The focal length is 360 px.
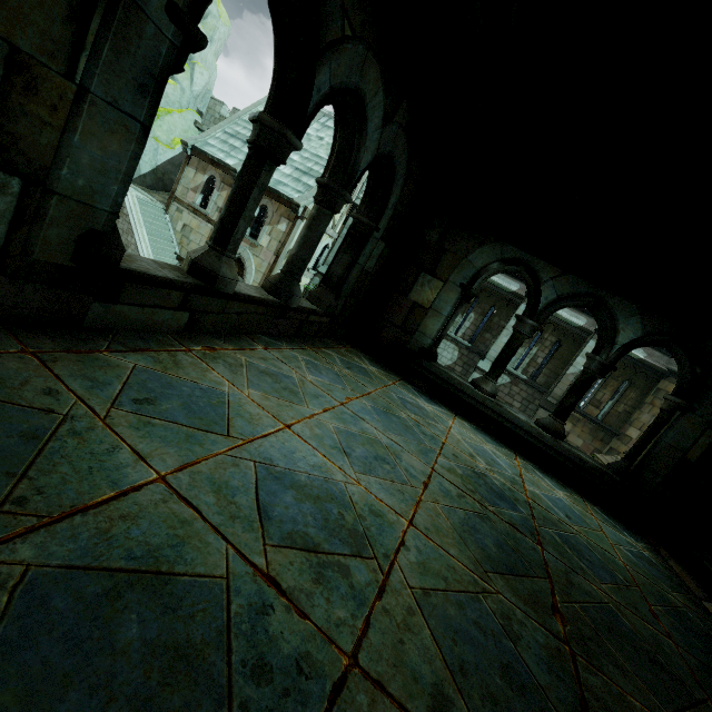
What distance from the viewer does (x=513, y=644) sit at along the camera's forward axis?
1.47m

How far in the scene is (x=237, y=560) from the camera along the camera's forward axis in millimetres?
1159

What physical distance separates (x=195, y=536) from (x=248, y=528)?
196 millimetres

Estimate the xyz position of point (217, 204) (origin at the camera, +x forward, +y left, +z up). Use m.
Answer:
(19.77, 7.69, 8.43)

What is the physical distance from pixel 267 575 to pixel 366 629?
37cm

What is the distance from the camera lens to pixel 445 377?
4.94 m

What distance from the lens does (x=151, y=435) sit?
147cm

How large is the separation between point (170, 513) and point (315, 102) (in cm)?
258

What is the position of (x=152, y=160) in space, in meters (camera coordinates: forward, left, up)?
(23.23, 13.25, 12.74)

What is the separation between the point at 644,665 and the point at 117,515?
8.42ft

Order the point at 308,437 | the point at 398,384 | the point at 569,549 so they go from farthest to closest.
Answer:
the point at 398,384, the point at 569,549, the point at 308,437

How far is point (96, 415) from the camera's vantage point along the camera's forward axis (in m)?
1.41

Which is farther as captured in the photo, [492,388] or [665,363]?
[665,363]

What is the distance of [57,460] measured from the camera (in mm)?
1146

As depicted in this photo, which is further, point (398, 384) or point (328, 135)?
point (328, 135)

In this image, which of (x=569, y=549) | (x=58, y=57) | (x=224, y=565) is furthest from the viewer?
(x=569, y=549)

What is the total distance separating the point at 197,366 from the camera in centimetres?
221

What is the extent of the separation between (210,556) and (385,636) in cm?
64

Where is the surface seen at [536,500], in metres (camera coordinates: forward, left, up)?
(3.32, -1.69, -1.35)

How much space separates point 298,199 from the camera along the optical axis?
17453mm

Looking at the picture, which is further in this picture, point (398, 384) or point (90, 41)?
point (398, 384)

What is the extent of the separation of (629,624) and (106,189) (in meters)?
3.69

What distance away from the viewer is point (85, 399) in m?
1.45
